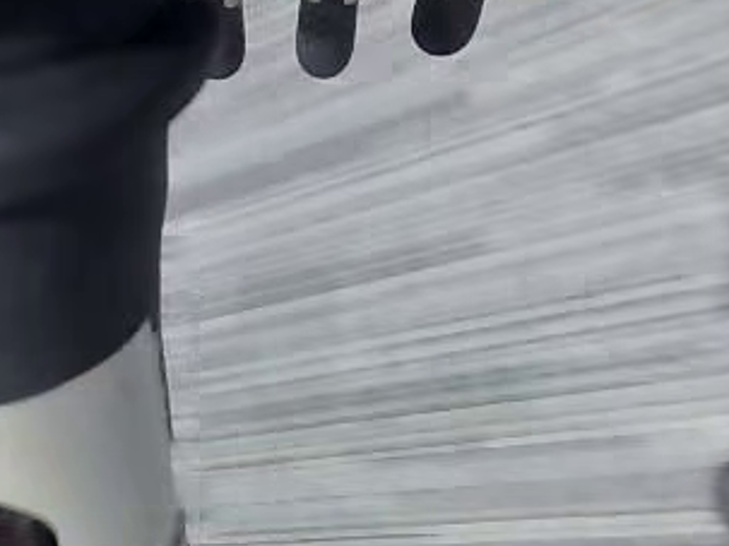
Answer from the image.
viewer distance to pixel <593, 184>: 60.4 centimeters
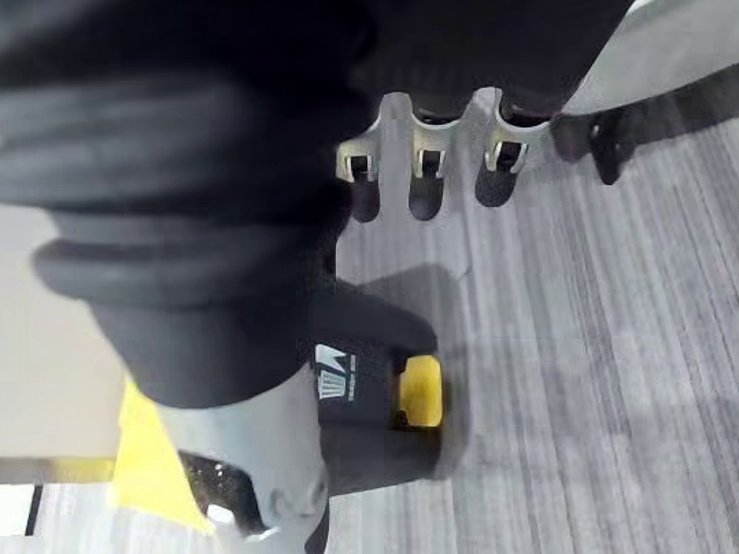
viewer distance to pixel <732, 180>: 54.2 centimeters
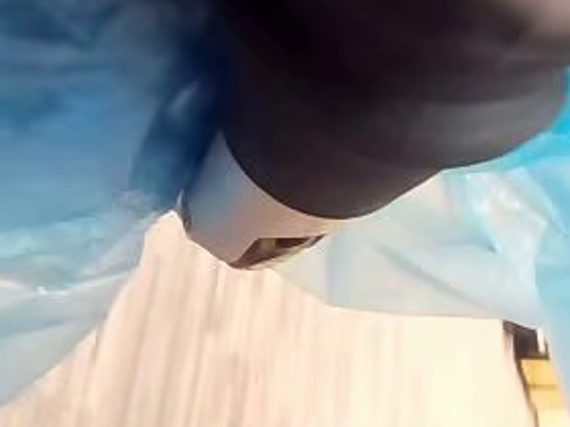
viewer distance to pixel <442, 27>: 5.4 centimeters
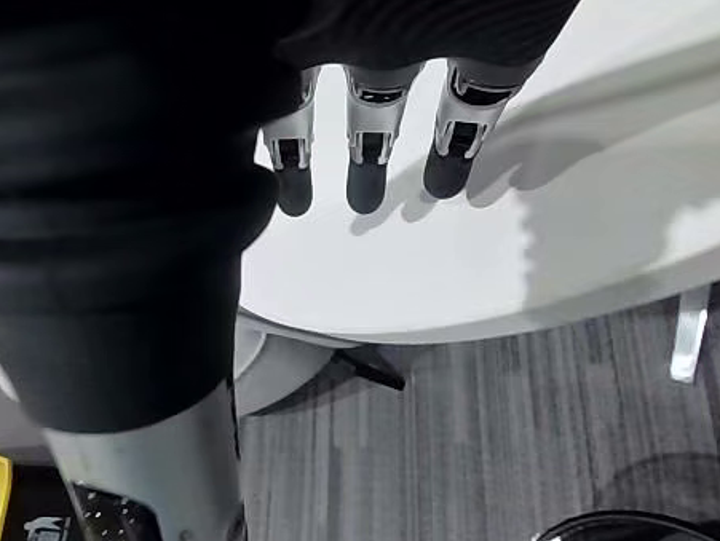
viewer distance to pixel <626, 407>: 64.6 centimeters
